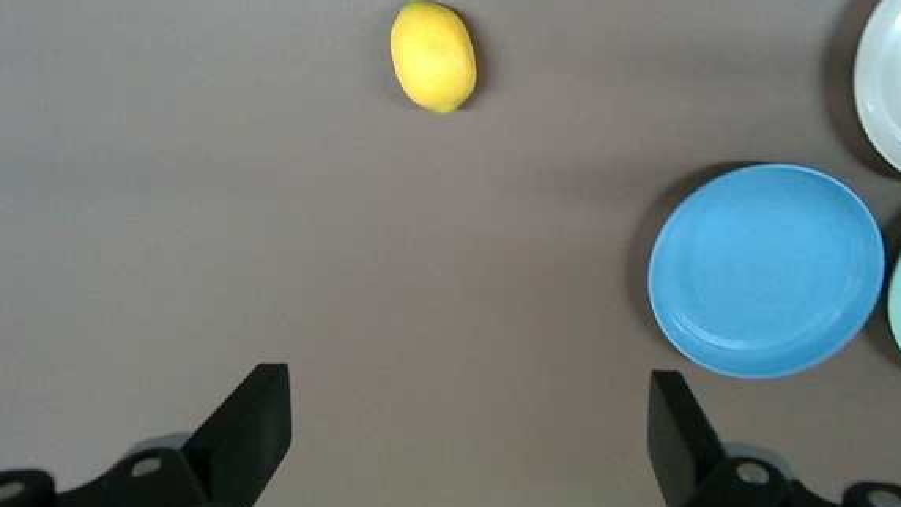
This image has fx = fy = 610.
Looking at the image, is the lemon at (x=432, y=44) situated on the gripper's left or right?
left
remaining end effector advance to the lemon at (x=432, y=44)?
29.8 cm
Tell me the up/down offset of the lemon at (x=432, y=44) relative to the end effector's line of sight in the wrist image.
up by 12.8 cm
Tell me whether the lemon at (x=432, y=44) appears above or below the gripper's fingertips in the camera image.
above
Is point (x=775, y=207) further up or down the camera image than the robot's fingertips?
up
